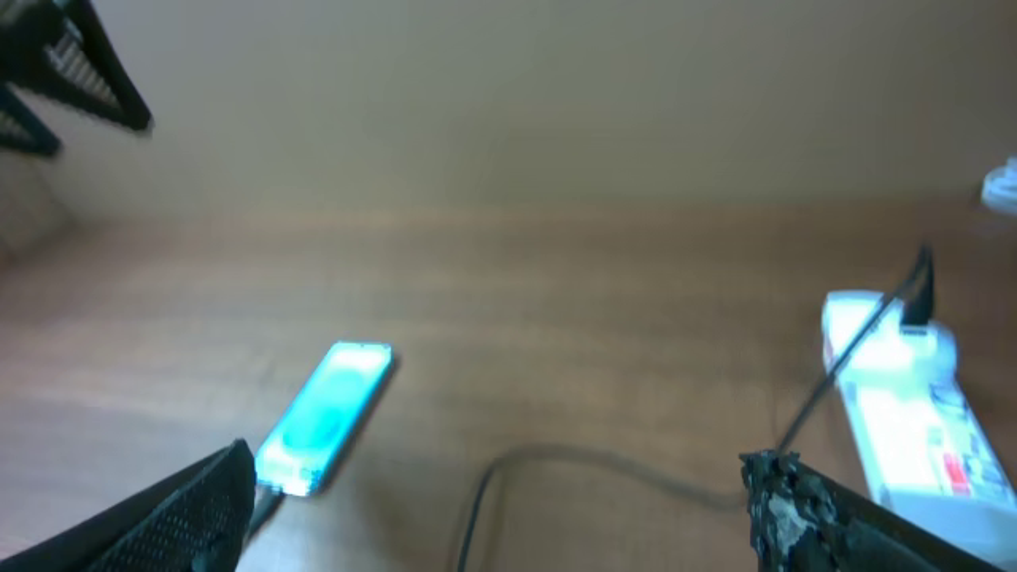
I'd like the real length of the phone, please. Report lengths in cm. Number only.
15
